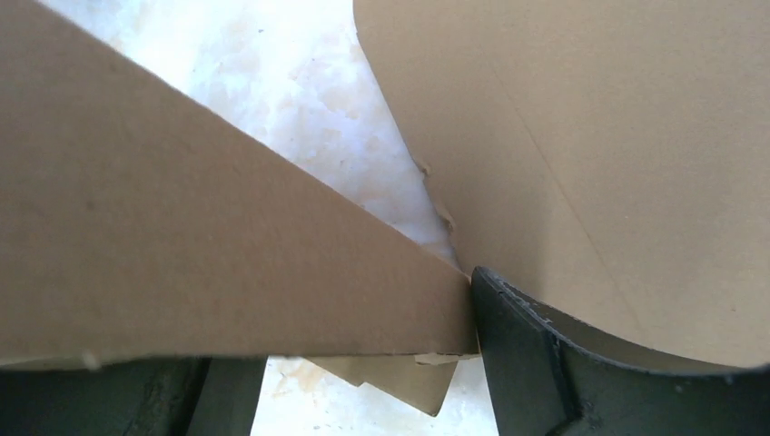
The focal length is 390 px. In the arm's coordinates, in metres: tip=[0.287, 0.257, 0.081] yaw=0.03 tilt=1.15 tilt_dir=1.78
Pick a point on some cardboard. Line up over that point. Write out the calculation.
Cardboard: pixel (581, 108)
Going straight down, the gripper lands at: (422, 288)
Gap right in the picture: about 0.086 m
Gap up in the picture: about 0.085 m
Picture right, in the arm's axes = (cos(yaw), sin(yaw)) = (cos(0.03), sin(0.03)) = (1.000, 0.030)
Picture up, in the arm's axes = (-sin(yaw), cos(yaw)) = (-0.030, 1.000)
Move = gap right * picture right + gap up * picture up = 0.086 * (1.000, 0.030) + 0.085 * (-0.030, 1.000) = (0.083, 0.088) m
New position = tip + move = (0.287, 0.257) + (0.083, 0.088) = (0.370, 0.345) m
Length of the move = sqrt(0.083^2 + 0.088^2) = 0.121 m
Already lined up (within 0.02 m)? 0.121 >= 0.02, so no
